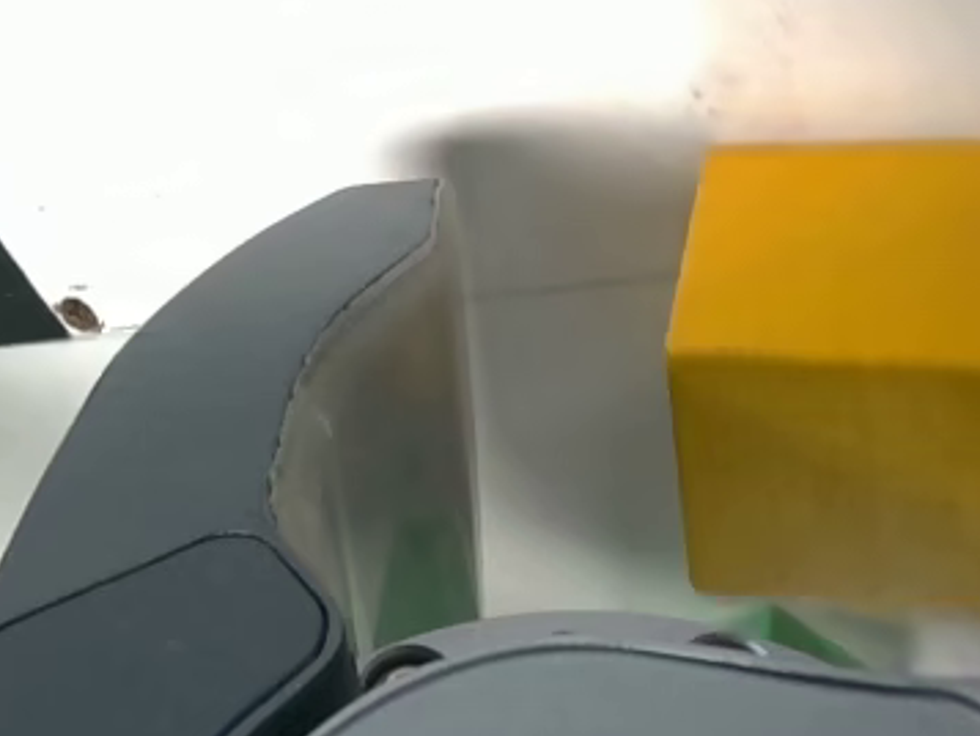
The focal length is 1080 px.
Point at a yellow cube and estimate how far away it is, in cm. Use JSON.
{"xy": [882, 344], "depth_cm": 10.5}
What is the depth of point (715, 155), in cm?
13.5
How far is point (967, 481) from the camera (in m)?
0.11
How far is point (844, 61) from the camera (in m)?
0.12
